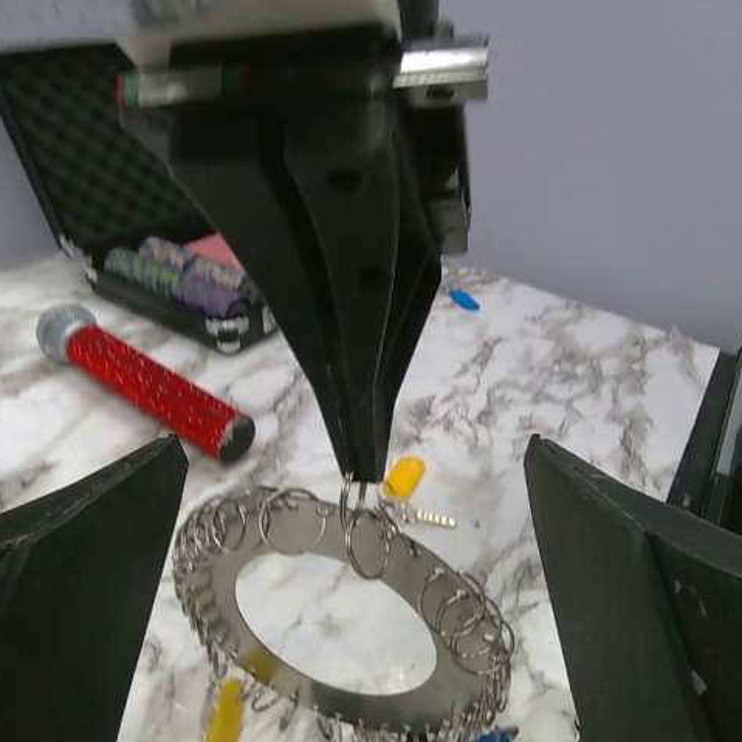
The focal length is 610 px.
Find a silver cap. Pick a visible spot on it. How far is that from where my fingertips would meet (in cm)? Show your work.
Where the fingertips would meet: at (353, 455), depth ~ 14.9 cm
Silver cap: at (62, 321), depth ~ 50.9 cm
Ahead = object depth - fingertip depth = 50.9 - 14.9 = 36.0 cm
Right of the fingertips ~ -26.1 cm
Down from the fingertips ~ -6.7 cm
Distance = sqrt(ahead**2 + right**2 + down**2) = sqrt(36.0**2 + (-26.1)**2 + (-6.7)**2) = 45.0 cm
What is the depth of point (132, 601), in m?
0.12
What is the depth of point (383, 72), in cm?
12.1
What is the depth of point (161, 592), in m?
0.35
